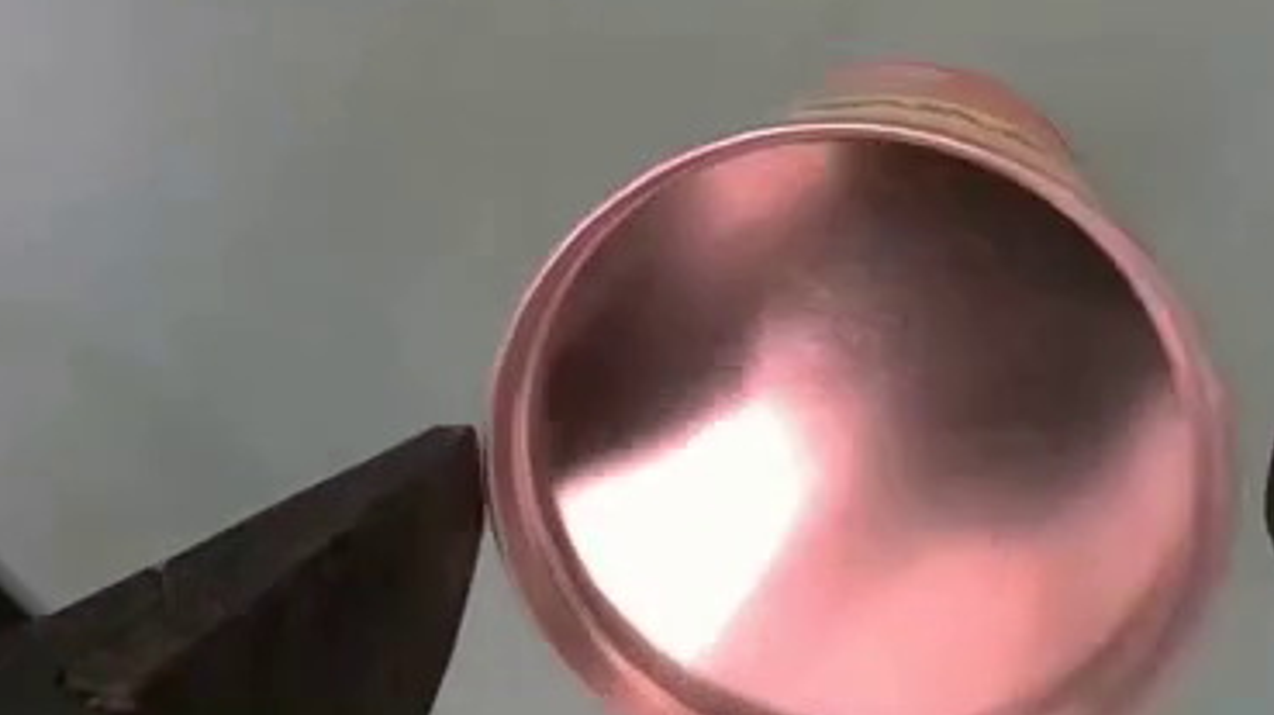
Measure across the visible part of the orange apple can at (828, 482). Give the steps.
Actual size ≈ 6.4 cm
Edges: (539, 628), (1178, 308)
Apparent size = sqrt((1178 - 539)^2 + (628 - 308)^2) = 715 px
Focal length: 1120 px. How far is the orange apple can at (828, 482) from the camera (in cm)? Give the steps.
Depth = focal length * actual size / apparent size = 1120 * 6.4 / 715 = 10.0 cm
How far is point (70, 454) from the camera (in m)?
0.214
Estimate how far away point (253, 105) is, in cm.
19.3
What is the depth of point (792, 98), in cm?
18.2
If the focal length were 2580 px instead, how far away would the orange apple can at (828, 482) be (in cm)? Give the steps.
Depth = focal length * actual size / apparent size = 2580 * 6.4 / 715 = 23.1 cm
